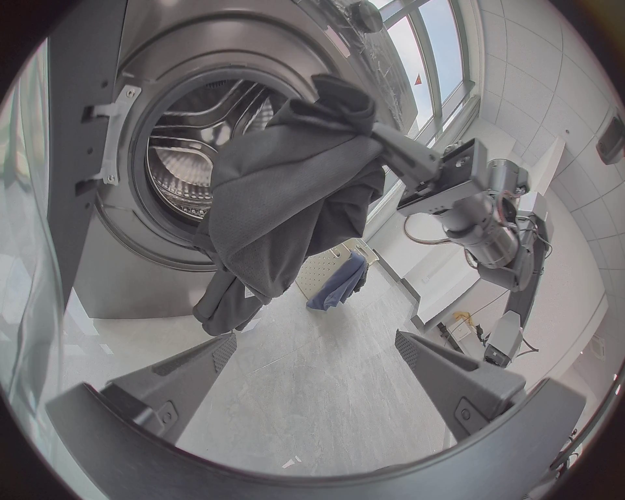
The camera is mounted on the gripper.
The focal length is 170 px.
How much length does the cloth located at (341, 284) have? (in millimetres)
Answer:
Roughly 317 millimetres
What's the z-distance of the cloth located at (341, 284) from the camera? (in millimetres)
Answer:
Roughly 736 millimetres
